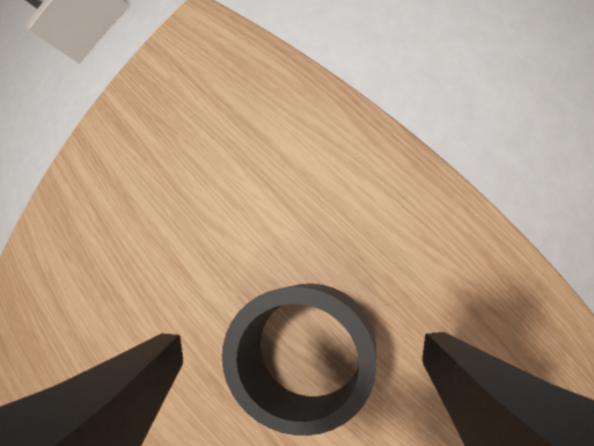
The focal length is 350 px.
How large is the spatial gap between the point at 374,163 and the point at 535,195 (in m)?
0.99

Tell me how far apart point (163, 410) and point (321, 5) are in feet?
4.57

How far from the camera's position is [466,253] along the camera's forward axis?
0.748 feet

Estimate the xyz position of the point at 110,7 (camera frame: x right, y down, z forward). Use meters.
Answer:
(-0.941, -1.089, 1.359)

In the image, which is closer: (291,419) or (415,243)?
(291,419)

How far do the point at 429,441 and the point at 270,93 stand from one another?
0.30 metres

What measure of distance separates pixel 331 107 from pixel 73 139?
0.28m

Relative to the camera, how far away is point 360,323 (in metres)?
0.19

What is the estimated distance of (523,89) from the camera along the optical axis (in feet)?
3.22

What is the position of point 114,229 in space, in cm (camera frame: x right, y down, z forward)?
(-17.0, 0.6, 29.6)

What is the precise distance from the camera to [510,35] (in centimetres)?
101.0

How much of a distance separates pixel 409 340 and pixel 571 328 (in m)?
0.13

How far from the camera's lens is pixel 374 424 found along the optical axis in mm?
226

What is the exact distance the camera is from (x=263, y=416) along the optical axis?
0.20 meters

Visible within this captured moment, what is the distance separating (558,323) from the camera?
8.02 inches

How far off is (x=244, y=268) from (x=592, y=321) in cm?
28.0

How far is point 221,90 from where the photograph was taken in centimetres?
28.8

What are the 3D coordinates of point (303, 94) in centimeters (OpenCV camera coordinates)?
(0.6, -10.4, 27.0)

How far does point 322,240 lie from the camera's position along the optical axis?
0.827 ft
